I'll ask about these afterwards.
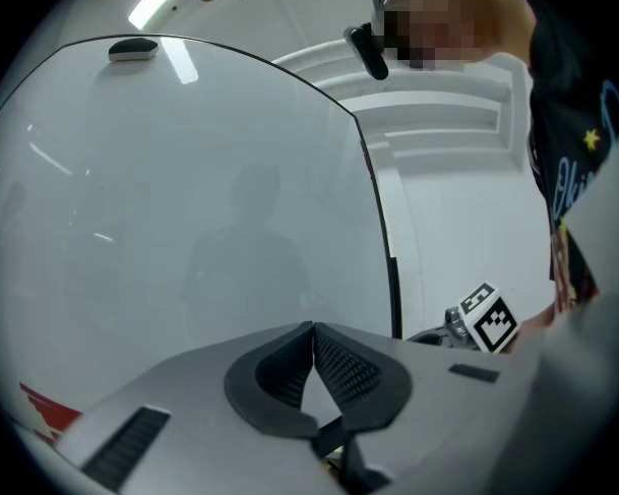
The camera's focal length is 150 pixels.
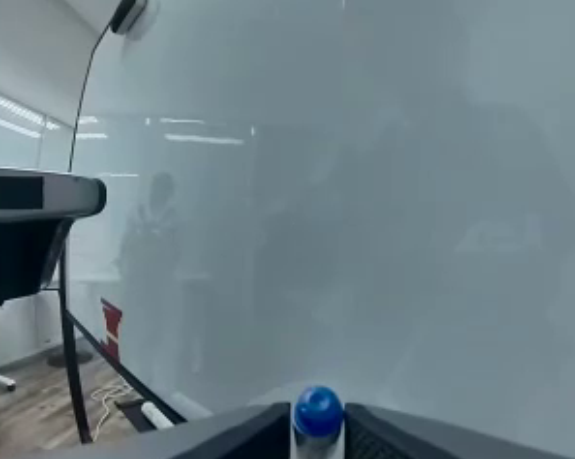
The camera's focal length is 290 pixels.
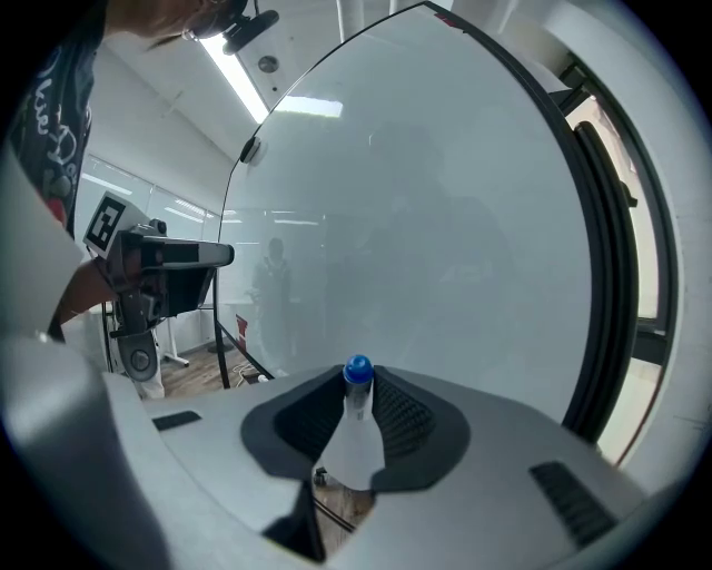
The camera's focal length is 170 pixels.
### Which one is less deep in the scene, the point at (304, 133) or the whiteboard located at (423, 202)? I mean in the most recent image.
the whiteboard located at (423, 202)

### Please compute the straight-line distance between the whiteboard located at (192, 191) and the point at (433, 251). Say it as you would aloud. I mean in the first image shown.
eight hundred fifty millimetres

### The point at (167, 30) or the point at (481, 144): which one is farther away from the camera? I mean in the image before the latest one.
the point at (167, 30)

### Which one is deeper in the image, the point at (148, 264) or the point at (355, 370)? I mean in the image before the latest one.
the point at (148, 264)

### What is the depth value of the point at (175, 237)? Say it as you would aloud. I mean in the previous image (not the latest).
three hundred sixteen millimetres

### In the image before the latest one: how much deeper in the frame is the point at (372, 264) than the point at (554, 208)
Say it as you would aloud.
fifty-nine millimetres

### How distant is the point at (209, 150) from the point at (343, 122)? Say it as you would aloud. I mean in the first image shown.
four hundred fifty millimetres

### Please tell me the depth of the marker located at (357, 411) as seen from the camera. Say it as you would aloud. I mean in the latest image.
one hundred two millimetres

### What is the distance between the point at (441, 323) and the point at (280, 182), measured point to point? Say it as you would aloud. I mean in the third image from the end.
eight hundred forty-five millimetres

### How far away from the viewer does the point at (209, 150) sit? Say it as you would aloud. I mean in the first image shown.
one hundred seventy-two millimetres

